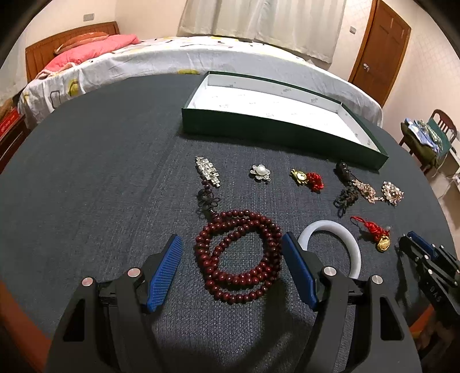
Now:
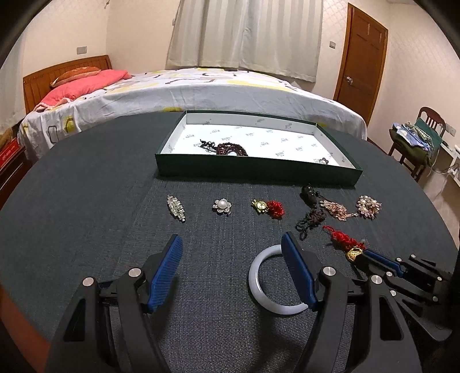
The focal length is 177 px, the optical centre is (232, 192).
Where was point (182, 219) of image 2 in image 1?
[217, 183]
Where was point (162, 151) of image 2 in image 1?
[188, 106]
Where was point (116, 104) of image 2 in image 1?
[125, 65]
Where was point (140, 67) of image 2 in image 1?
[150, 33]
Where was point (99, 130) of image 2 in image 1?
[108, 90]
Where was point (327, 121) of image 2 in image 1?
[347, 102]
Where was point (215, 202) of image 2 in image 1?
[252, 167]
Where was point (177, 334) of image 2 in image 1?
[216, 326]
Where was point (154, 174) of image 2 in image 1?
[177, 132]
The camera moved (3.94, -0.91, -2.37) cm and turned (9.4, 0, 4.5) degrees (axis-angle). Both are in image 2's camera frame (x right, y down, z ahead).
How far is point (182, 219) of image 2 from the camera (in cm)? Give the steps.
Match in image 1: (217, 183)
Lens distortion: small
With the camera's turn undone = (217, 183) rotated by (-9.4, 0, -4.5) degrees = (217, 213)
Parallax in x = 217 − 182 = 35 px
Pixels from centre = 217 − 232 = -15 px
Depth = (focal length × move right − pixels from centre × move ahead) / parallax = (177 × 3.94 − (-15) × (-2.37)) / 35 = (697.38 − 35.55) / 35 = 661.83 / 35 = 18.9 cm
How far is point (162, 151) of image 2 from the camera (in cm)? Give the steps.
Match in image 1: (188, 106)
Lens distortion: too large to triangulate
Depth ≈ 23.8 cm
